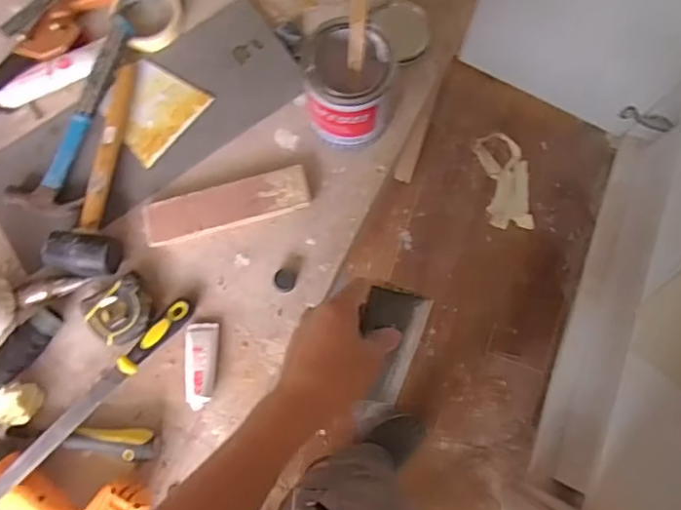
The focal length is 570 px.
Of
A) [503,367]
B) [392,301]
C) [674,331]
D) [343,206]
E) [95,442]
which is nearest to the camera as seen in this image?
[392,301]

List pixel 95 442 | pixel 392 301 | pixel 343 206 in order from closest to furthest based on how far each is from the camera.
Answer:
pixel 392 301 < pixel 95 442 < pixel 343 206

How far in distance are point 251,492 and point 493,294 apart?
1129 millimetres

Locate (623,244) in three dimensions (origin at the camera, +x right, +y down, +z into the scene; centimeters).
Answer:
(69.4, -2.7, 141.1)

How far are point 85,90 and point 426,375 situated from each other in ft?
3.333

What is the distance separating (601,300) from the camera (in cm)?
141.1

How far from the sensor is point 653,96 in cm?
132.0

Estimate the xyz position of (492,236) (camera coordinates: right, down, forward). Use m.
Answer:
(0.398, -0.049, 1.499)

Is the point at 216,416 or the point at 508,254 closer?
the point at 216,416

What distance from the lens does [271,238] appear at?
0.695 meters

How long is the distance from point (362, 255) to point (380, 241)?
0.200 feet

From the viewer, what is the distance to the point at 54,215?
69.7 centimetres

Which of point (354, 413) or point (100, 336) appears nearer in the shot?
point (100, 336)

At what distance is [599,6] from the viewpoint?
1.316 meters

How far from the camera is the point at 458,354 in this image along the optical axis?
4.627 ft

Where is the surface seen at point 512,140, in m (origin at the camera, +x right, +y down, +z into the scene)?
(0.469, -0.310, 1.548)

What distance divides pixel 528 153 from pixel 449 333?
563 mm

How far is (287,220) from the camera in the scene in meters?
0.699

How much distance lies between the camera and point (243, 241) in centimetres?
69.4

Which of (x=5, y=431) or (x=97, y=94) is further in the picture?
(x=97, y=94)

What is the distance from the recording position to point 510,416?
4.624ft

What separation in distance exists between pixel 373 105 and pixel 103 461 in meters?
0.492

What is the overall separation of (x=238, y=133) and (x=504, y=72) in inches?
41.53
